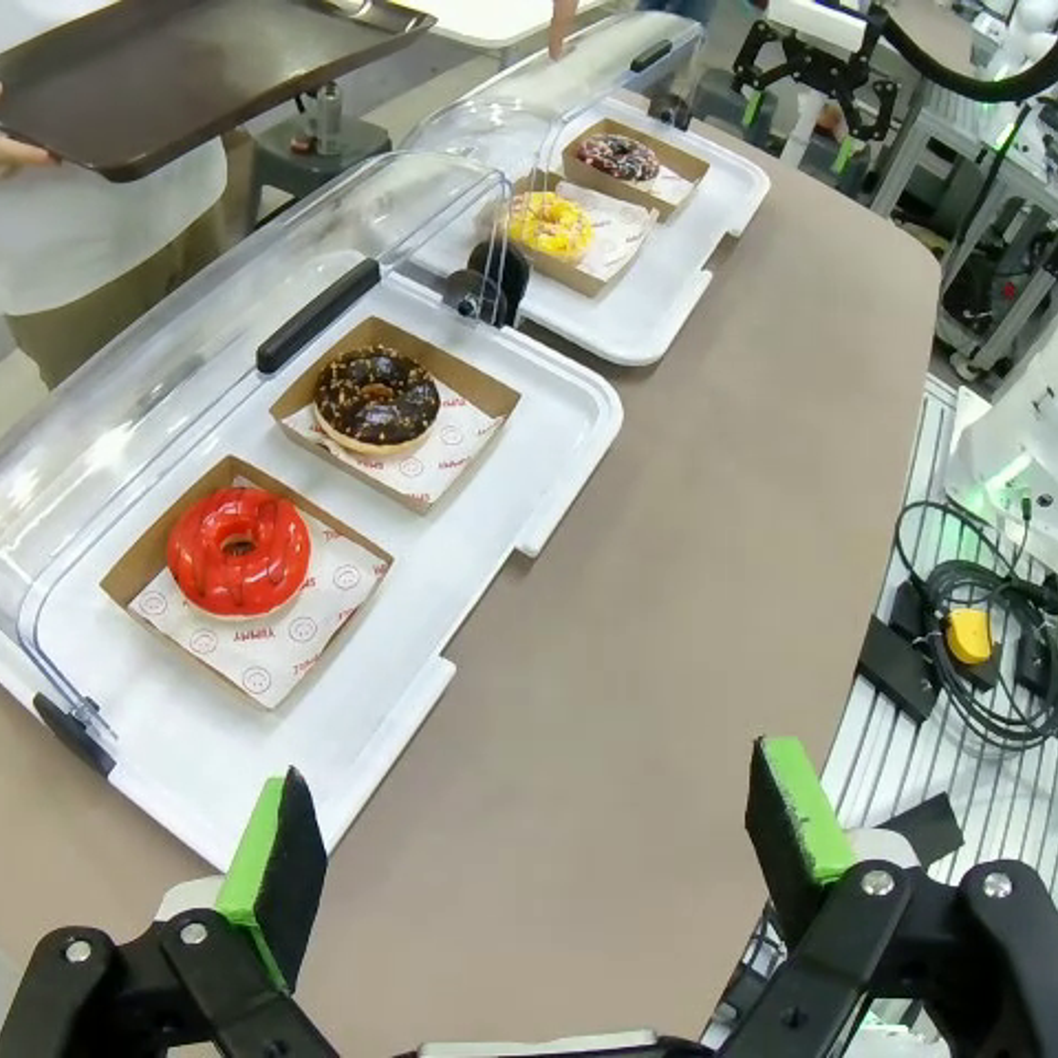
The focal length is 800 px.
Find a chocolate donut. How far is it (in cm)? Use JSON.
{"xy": [378, 402], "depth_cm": 57.5}
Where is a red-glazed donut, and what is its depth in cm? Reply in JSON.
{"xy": [239, 545], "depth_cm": 49.8}
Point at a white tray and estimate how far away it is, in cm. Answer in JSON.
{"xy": [195, 748], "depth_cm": 45.2}
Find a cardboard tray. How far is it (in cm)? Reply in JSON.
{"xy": [490, 395], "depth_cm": 60.7}
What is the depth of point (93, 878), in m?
0.407
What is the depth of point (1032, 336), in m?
1.954
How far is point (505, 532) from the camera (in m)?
0.558
